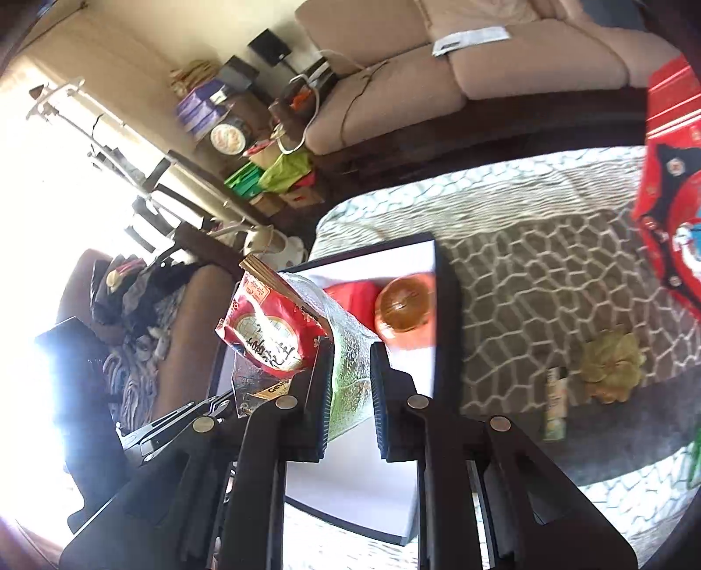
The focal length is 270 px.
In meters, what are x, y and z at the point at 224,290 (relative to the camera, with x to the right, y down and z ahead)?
(-0.388, 0.010, 0.800)

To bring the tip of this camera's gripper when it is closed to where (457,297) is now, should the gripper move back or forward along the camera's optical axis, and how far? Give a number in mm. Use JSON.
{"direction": "forward", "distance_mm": 171}

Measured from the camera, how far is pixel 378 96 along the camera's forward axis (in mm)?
743

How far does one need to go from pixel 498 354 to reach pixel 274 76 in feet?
5.628

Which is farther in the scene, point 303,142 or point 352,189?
point 352,189

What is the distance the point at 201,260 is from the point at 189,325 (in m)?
0.214

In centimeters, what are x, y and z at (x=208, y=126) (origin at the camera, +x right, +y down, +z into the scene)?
(-82.1, -95.0, 126.3)

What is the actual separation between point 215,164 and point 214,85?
52.7cm

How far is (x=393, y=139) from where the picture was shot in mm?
842

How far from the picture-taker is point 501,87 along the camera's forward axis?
21.50 inches

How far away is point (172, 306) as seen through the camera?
0.774 m

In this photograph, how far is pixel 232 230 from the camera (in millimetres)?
1123

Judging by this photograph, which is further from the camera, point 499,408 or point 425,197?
point 425,197

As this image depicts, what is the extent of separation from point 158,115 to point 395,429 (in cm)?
196.3

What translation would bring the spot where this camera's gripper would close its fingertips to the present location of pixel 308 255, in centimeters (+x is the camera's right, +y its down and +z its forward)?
(-17.5, -17.4, 106.3)

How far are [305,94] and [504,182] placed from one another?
1038mm

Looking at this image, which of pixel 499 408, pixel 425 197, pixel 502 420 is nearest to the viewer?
pixel 502 420

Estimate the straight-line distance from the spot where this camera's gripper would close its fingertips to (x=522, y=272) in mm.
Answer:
271

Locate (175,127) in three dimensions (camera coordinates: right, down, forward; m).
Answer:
(-1.080, -1.003, 1.253)

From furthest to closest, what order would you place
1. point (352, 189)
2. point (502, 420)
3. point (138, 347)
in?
point (352, 189)
point (138, 347)
point (502, 420)

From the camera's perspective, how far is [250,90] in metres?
1.249

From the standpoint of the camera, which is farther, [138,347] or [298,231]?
[298,231]

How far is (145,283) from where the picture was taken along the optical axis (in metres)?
0.725

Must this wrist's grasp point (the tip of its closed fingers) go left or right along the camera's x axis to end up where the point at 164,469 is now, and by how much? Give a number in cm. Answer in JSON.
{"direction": "left", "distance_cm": 4.5}

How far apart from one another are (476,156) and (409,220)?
624 mm

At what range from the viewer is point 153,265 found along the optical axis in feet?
2.484

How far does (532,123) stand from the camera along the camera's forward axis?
60.7 centimetres
